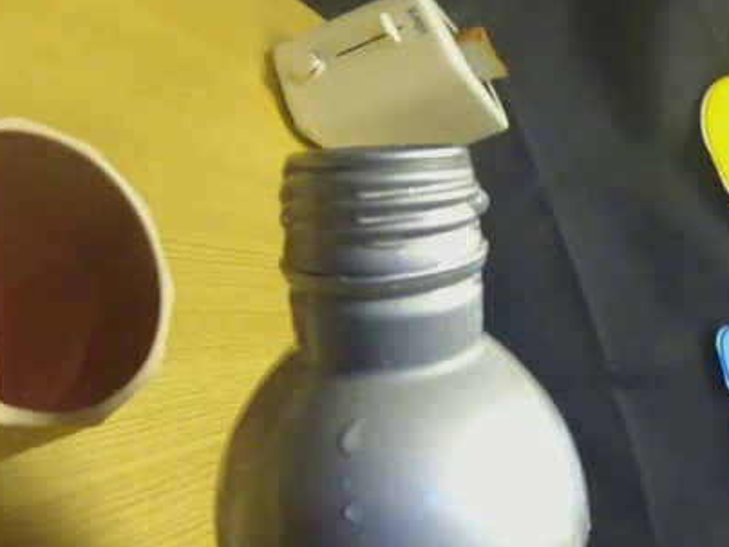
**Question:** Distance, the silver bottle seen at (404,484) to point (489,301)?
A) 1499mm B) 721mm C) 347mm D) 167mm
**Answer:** B) 721mm

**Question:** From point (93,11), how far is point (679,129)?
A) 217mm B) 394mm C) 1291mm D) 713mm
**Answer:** D) 713mm

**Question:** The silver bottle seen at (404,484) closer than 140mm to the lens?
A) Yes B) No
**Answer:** A) Yes

